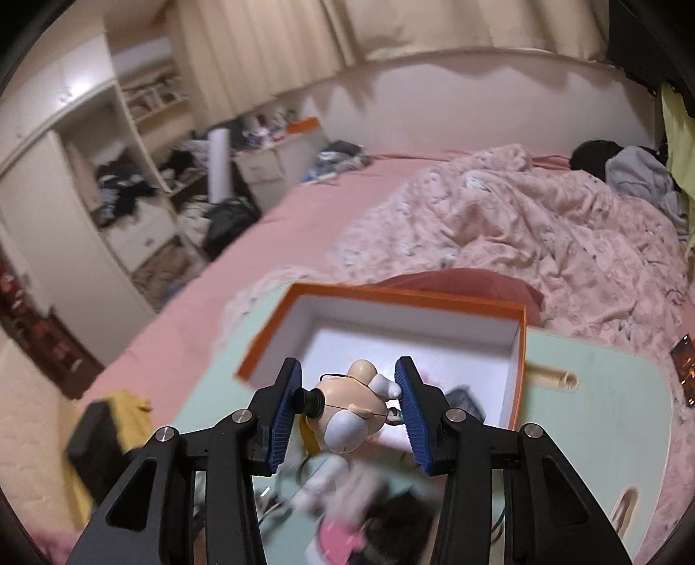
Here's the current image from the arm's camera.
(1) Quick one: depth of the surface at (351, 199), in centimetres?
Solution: The distance between the lens and the surface at (351, 199) is 109.9 centimetres.
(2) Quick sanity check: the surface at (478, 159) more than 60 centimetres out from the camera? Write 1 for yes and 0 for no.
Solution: 1
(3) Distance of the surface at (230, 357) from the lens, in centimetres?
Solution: The camera is separated from the surface at (230, 357) by 35.5 centimetres.
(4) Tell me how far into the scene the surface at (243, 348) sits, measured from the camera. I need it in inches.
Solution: The camera sees the surface at (243, 348) at a depth of 14.2 inches.
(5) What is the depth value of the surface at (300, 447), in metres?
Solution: Looking through the camera, the surface at (300, 447) is about 0.236 metres away.
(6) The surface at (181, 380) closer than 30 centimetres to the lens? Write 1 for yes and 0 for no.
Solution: 0
